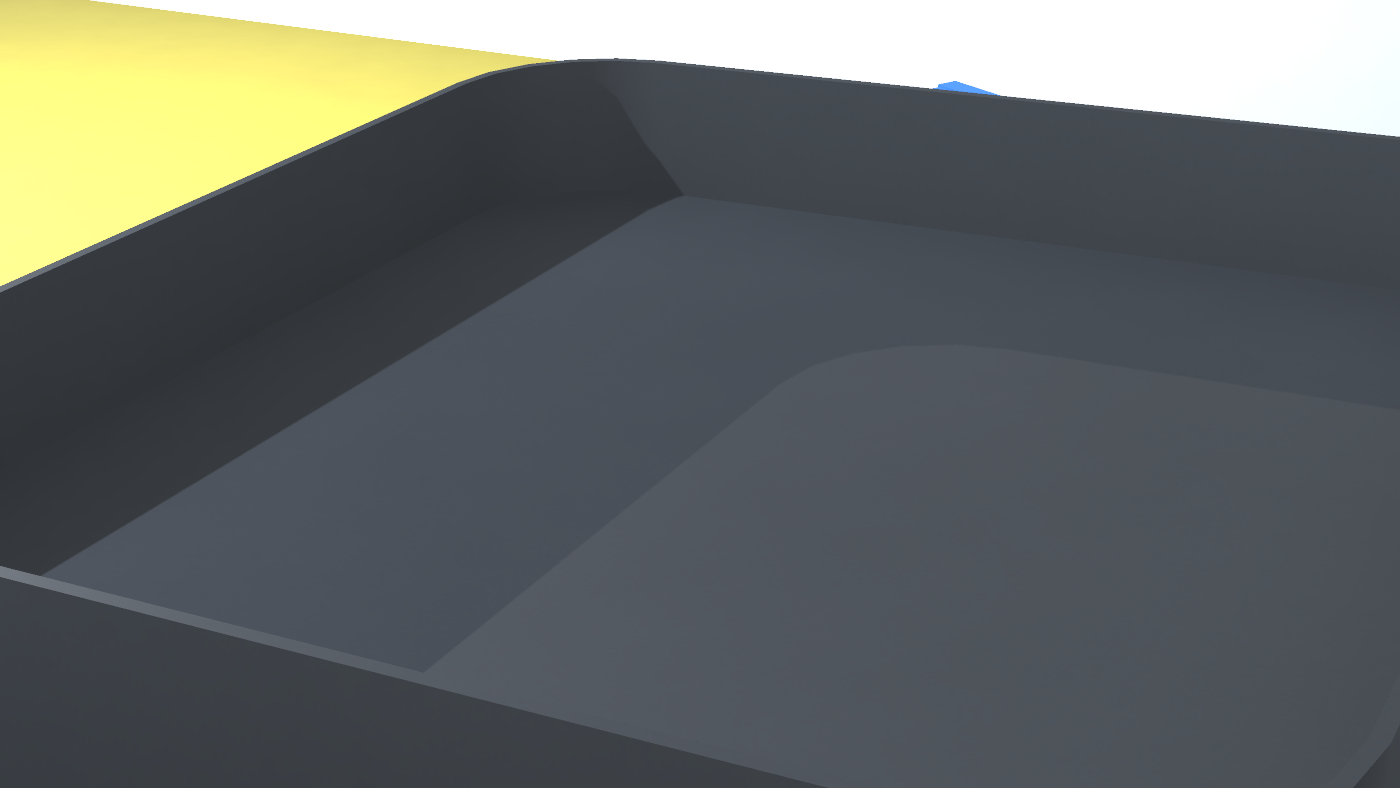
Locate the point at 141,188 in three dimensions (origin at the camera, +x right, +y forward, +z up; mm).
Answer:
(-617, 2500, 227)

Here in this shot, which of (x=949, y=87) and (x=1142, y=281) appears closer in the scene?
(x=1142, y=281)

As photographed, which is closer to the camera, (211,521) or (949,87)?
(211,521)

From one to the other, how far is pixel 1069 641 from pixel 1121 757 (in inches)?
1.10

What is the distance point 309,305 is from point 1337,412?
182 mm

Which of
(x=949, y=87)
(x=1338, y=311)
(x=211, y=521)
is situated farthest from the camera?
(x=949, y=87)

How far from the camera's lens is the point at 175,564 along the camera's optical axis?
31.7 centimetres

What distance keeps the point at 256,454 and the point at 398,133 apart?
0.322 ft

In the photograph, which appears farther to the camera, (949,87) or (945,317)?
(949,87)

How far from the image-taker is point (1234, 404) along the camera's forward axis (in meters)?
0.358

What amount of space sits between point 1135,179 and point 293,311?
0.156m

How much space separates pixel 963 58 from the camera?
2.652 m

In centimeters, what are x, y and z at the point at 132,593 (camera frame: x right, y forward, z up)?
(-7.8, 31.0, -2.7)

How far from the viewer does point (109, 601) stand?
0.816 ft

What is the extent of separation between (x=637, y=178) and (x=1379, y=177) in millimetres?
151

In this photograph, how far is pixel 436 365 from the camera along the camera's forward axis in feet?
1.258

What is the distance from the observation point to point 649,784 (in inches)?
8.67

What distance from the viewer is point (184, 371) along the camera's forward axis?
38.4 cm

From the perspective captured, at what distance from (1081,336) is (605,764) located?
0.611ft

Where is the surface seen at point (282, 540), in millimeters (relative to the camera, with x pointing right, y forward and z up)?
(-60, 323, -21)

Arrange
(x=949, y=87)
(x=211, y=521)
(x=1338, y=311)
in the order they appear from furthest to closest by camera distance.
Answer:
(x=949, y=87) > (x=1338, y=311) > (x=211, y=521)

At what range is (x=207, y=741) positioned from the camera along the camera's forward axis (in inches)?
9.79

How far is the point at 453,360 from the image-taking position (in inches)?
15.17
